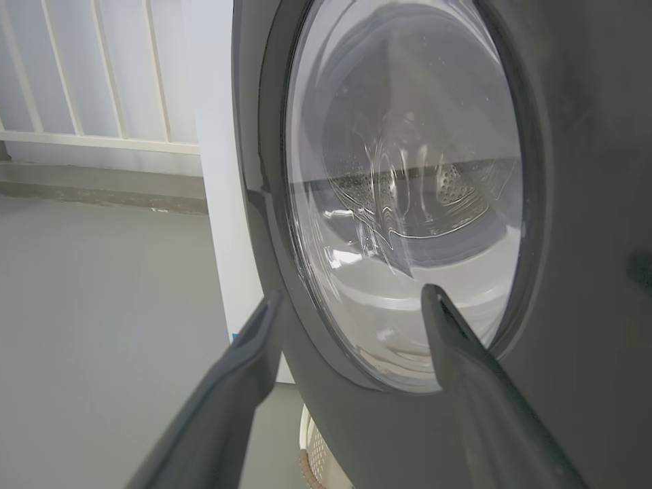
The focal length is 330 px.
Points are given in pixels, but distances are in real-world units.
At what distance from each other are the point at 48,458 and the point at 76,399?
0.360 feet

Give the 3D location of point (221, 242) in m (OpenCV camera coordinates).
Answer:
(-0.149, -0.003, 0.502)

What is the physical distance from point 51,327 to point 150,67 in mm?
894

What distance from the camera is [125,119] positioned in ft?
4.296

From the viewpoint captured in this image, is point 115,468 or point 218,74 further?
point 115,468

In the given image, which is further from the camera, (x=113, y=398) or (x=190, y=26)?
(x=113, y=398)

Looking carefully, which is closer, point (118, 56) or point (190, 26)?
point (190, 26)

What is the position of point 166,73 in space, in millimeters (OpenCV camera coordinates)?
(-551, -594, 1198)

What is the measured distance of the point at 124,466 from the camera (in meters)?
0.525

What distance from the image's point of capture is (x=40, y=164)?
4.942 feet

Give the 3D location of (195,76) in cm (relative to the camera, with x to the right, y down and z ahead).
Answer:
(-15.0, -19.4, 39.7)

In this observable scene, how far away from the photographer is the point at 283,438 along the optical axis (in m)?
0.562

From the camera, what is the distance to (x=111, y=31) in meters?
1.142

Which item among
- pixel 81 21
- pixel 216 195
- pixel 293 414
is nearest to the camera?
pixel 216 195

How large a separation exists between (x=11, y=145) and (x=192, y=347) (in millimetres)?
1419

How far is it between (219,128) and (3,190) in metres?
1.478

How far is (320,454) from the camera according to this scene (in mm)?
470

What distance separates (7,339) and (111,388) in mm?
296

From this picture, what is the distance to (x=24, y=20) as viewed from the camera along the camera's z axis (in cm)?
115.9

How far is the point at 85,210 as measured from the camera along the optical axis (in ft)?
4.304

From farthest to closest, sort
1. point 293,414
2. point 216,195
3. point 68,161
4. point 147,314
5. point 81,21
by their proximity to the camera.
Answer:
point 68,161 → point 81,21 → point 147,314 → point 293,414 → point 216,195

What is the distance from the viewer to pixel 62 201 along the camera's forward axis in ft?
4.487

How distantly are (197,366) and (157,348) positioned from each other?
0.108m
